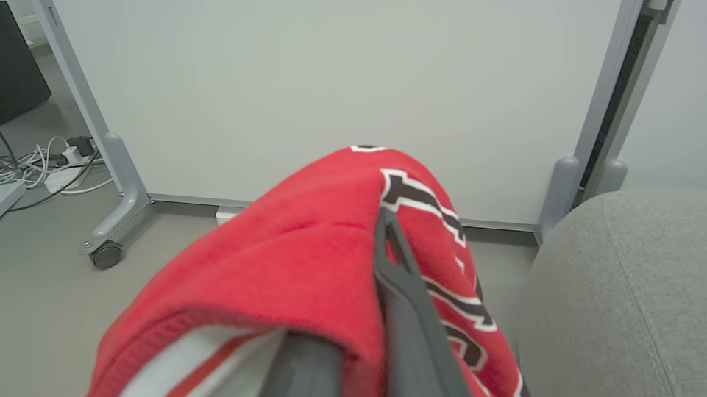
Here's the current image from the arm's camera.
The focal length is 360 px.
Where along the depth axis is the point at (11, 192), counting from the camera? 1068 mm
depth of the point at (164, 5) 624 mm
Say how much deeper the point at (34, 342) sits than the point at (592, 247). 327 mm
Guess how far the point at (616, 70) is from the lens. 529 mm
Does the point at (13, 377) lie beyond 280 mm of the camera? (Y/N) Y
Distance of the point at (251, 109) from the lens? 710 mm
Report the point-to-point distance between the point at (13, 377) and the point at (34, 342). 69 mm
